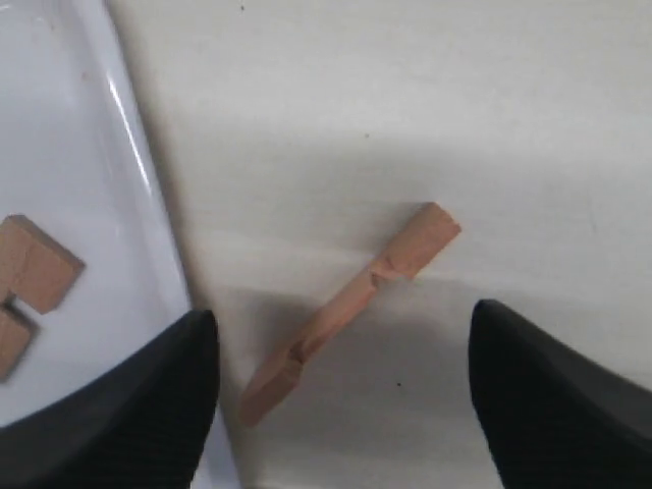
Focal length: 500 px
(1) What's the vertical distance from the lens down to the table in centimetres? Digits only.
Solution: 15
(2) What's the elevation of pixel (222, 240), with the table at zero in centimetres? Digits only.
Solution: 0
